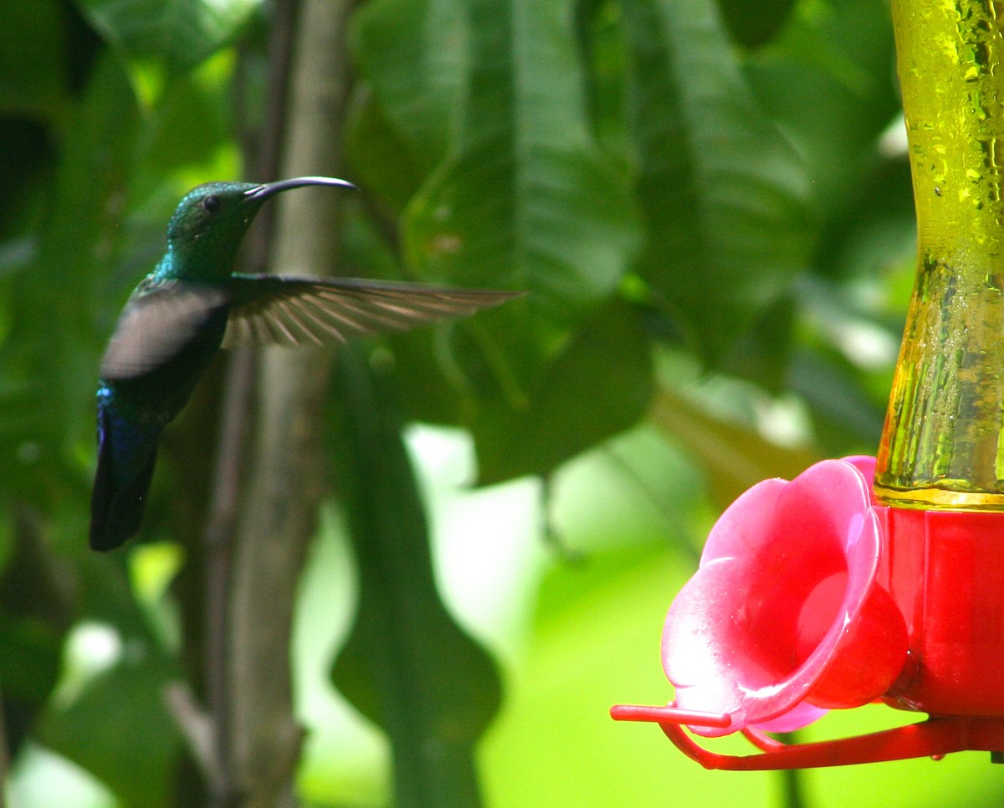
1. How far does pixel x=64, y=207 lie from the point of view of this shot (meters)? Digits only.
0.564
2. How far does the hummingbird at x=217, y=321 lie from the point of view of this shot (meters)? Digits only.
0.431
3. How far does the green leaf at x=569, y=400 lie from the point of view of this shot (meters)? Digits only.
0.552
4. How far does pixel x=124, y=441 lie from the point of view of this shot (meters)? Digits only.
0.441
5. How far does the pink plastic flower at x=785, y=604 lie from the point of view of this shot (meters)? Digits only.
0.390
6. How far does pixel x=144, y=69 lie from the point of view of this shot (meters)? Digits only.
0.478
